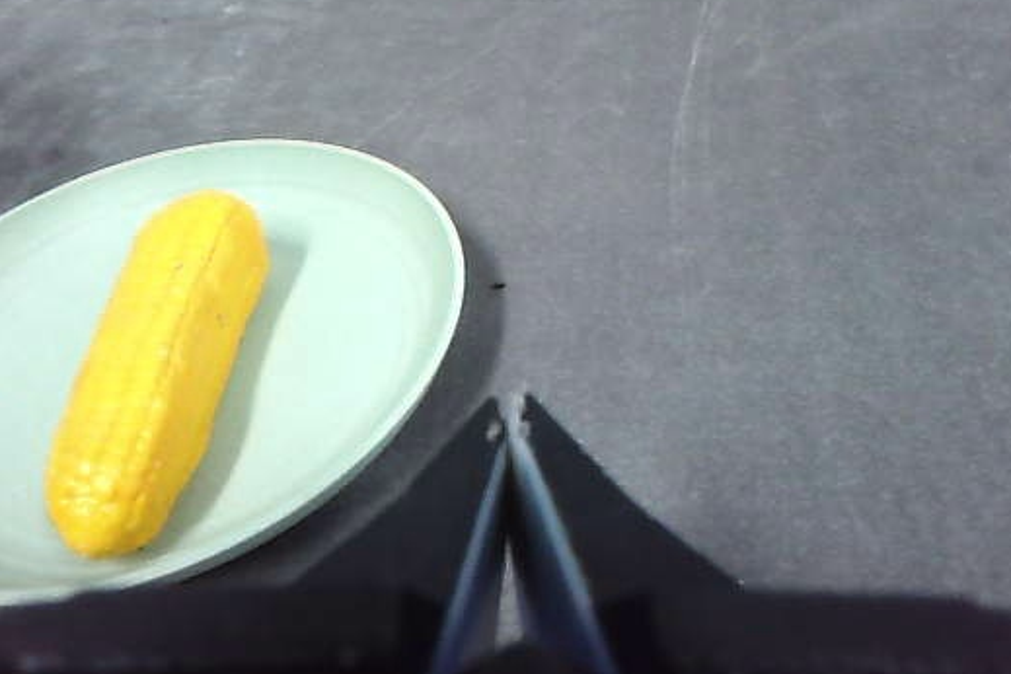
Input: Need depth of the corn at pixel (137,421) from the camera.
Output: Approximately 235 millimeters.
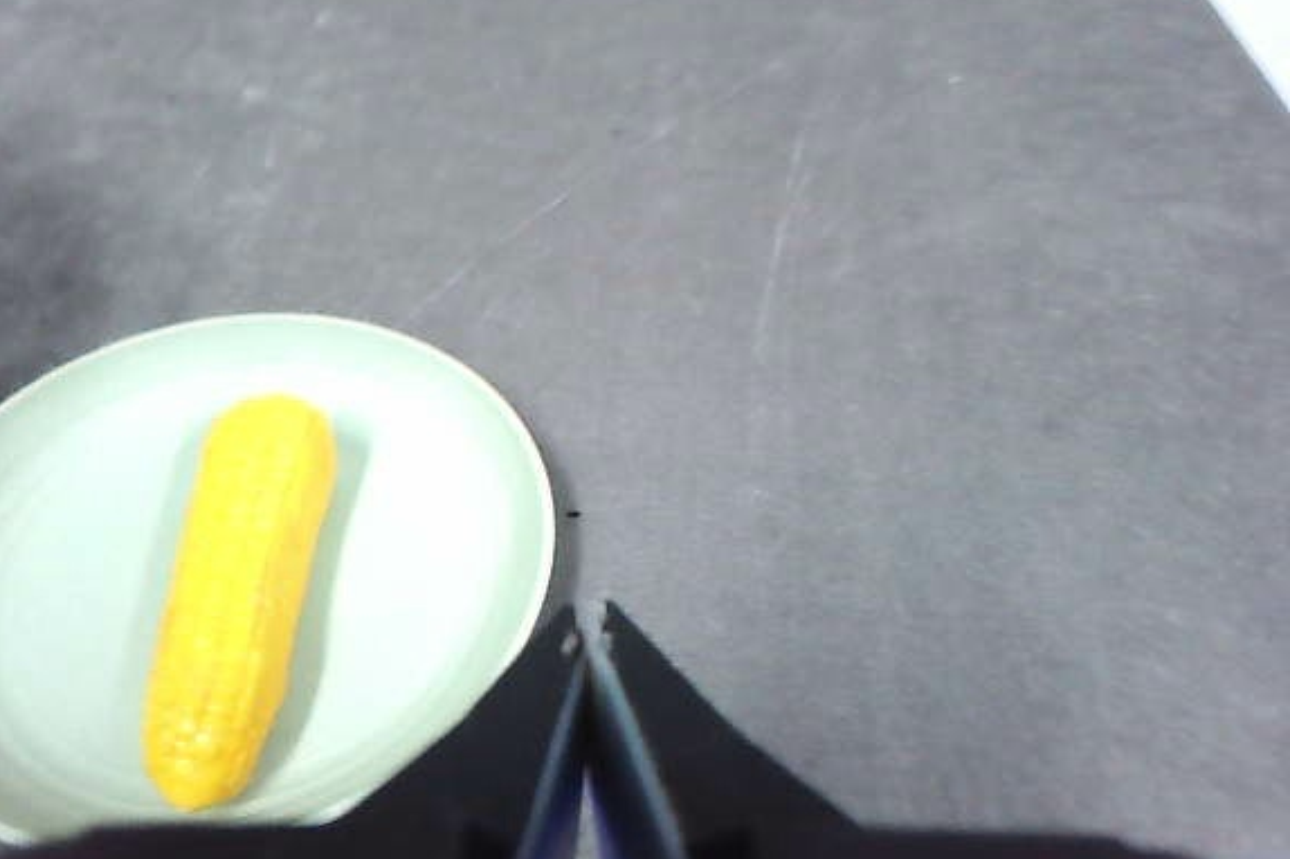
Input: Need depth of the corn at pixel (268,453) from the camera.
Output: Approximately 315 millimeters.
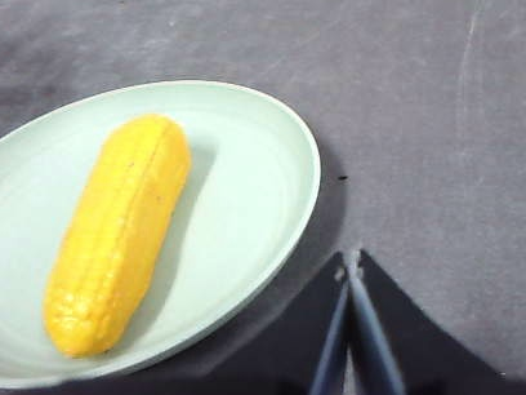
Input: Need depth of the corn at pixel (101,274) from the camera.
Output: Approximately 233 millimeters.
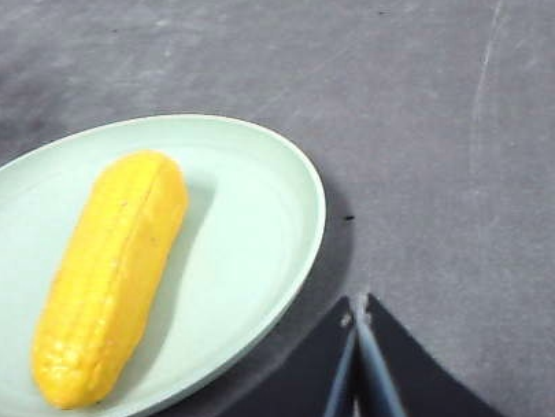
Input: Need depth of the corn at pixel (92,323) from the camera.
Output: Approximately 233 millimeters.
